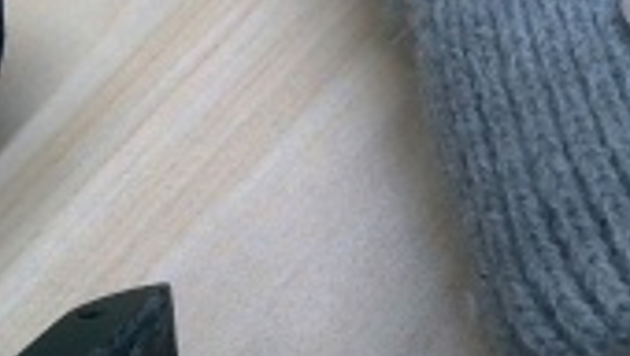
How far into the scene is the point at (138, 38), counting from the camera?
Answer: 0.147 meters
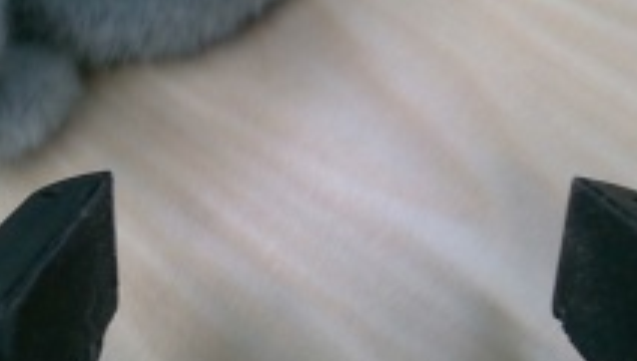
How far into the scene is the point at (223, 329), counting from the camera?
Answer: 0.122 meters
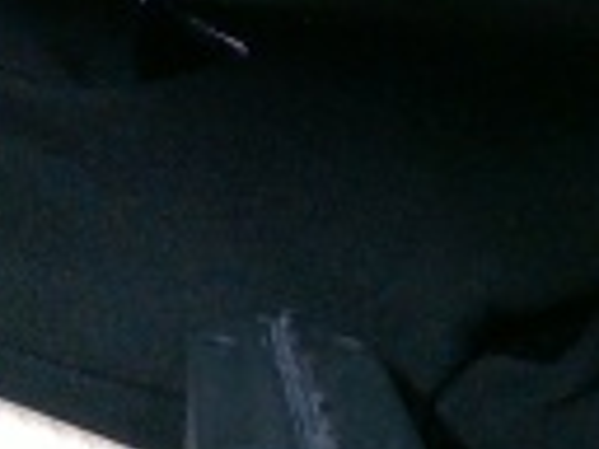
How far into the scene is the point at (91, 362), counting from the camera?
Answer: 0.105 meters
